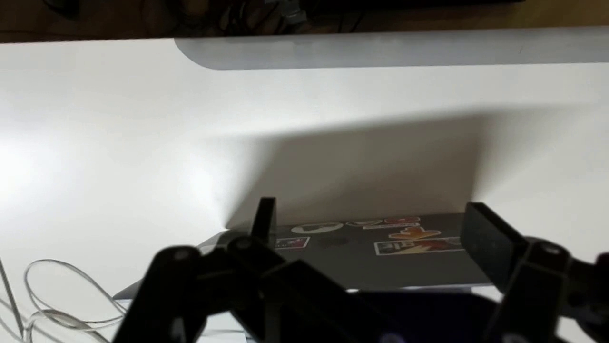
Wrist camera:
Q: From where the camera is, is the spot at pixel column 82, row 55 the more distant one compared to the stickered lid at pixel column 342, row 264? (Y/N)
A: Y
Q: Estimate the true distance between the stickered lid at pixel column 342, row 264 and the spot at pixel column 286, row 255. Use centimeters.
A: 5.9 centimeters
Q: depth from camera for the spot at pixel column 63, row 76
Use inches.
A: 16.5 inches
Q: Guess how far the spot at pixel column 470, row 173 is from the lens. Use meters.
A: 0.399 meters
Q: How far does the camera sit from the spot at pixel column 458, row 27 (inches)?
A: 40.1 inches
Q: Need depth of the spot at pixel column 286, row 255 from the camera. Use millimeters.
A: 300 millimeters
